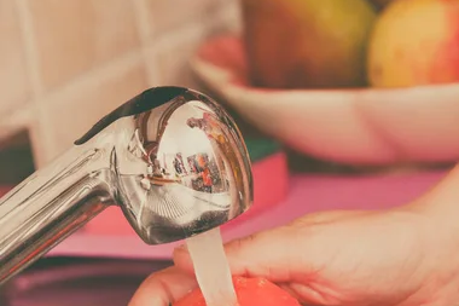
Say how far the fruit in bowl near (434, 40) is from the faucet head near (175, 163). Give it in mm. 422 millimetres
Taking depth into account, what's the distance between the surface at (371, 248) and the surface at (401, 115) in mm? 216 millimetres
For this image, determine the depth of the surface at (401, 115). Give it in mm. 952 millimetres
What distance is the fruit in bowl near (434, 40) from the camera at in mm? 969 millimetres
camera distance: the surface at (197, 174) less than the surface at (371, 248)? yes
